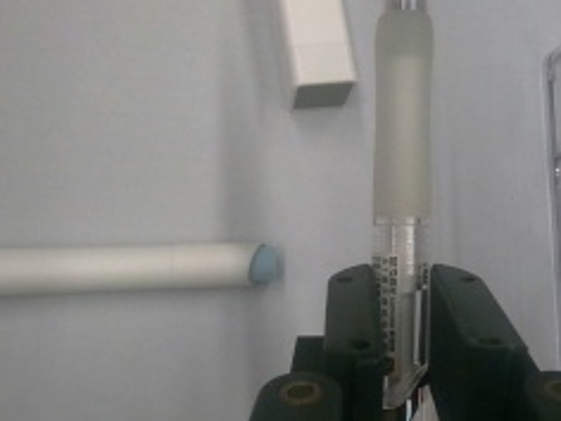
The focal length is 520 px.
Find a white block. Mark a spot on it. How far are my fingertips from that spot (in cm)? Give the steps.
Where the fingertips would meet: at (386, 306), depth ≈ 11.2 cm
White block: at (317, 46), depth ≈ 14.7 cm
Forward = object depth - fingertip depth = 14.7 - 11.2 = 3.5 cm
Right of the fingertips ≈ -1.7 cm
Down from the fingertips ≈ -7.2 cm
Distance = √(forward² + right² + down²) = √(3.5² + (-1.7)² + (-7.2)²) = 8.2 cm
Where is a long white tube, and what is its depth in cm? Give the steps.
Position in the image: (55, 269)
Edge pixels: (60, 249), (62, 292)
Size in pixels = √((62 - 60)² + (292 - 249)²) = 43 px
Real size ≈ 1.1 cm
Depth = focal length × real size / size in pixels = 520 × 1.1 / 43 = 13.3 cm
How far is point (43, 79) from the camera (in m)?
0.150
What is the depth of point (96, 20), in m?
0.155
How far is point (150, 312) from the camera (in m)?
0.149
